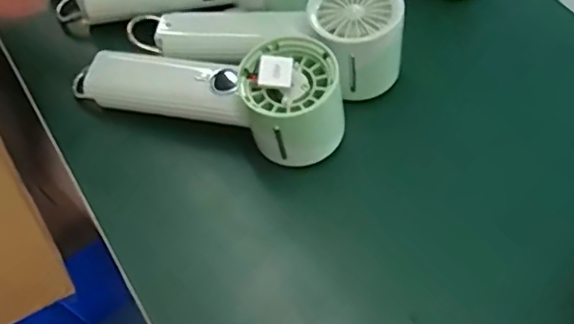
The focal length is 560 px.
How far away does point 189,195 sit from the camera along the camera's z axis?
0.41m

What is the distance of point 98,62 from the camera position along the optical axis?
395 mm

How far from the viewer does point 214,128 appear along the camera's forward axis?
38.9cm

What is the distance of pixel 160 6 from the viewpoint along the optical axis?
1.390 ft

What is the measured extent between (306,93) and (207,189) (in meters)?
0.11

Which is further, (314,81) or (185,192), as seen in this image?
(185,192)

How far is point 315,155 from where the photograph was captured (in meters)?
0.37

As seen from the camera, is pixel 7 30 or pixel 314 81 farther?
pixel 7 30

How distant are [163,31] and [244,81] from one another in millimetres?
95

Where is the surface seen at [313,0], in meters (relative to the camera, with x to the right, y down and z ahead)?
(0.018, -0.110, 0.380)

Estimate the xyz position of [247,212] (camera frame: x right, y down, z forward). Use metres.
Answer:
(-0.028, 0.035, 0.390)

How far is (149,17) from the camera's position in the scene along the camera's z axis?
1.359 ft

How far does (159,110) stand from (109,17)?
10.0 centimetres

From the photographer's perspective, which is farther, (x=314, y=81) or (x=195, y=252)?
(x=195, y=252)

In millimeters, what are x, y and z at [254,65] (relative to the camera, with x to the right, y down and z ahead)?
(-20, -60, 353)

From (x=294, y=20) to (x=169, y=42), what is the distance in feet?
0.30

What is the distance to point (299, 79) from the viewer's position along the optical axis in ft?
1.15

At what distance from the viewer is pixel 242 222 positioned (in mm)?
391

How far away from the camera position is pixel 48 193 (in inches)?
26.55

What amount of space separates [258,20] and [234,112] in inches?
3.37
